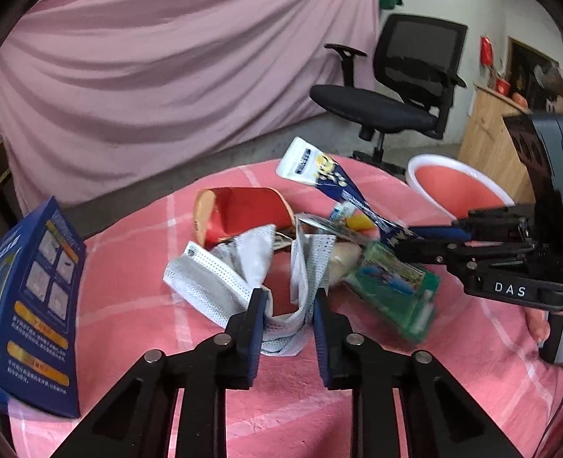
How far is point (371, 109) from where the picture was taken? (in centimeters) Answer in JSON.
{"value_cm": 59.1}
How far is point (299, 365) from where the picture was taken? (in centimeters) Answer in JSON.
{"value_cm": 10.7}
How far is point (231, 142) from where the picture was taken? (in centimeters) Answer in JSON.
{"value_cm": 93.5}
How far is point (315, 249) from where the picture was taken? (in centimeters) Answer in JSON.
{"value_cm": 11.9}
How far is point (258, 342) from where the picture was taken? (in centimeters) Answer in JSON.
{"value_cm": 8.6}
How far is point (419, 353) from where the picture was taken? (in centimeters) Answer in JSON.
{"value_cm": 6.1}
